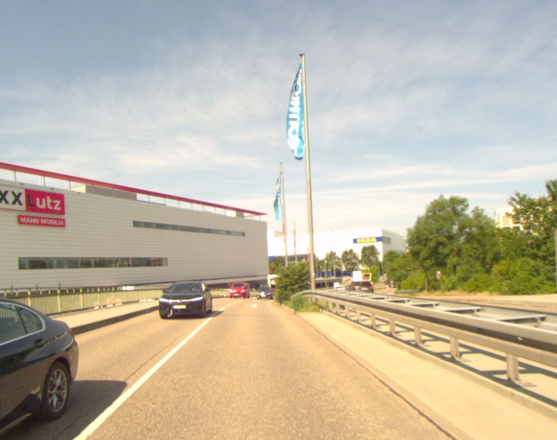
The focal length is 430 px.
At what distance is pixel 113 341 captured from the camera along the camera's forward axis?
11.4 meters

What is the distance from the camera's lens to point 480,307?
18.7m

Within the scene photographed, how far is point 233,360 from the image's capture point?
27.2ft

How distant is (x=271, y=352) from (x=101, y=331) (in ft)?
24.4

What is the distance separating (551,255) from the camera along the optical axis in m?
23.4

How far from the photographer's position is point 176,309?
649 inches

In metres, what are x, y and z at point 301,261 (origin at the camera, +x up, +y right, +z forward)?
(-2.86, 1.37, 28.49)

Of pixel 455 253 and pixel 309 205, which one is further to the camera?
pixel 455 253

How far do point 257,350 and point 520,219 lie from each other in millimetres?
21048

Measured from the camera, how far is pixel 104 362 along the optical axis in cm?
829

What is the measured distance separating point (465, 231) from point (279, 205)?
14.5 meters

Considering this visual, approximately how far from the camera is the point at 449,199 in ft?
114

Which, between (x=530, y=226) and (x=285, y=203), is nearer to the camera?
(x=530, y=226)

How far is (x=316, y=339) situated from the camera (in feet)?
34.9

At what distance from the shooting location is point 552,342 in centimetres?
444

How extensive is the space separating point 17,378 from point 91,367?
4.55 metres

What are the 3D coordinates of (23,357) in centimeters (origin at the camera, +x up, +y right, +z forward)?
(-133, -250, 387)

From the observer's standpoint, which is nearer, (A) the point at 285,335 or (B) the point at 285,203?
(A) the point at 285,335

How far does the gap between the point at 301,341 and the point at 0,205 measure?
277 feet

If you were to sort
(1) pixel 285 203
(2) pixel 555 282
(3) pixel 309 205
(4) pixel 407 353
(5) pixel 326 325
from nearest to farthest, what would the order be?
(4) pixel 407 353 → (5) pixel 326 325 → (3) pixel 309 205 → (2) pixel 555 282 → (1) pixel 285 203

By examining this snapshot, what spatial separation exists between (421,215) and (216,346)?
29.4 metres

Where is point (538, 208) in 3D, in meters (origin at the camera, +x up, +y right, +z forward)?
(0.42, 14.14, 25.09)

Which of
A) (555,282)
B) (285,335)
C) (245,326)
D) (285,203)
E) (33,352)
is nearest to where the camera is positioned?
(33,352)
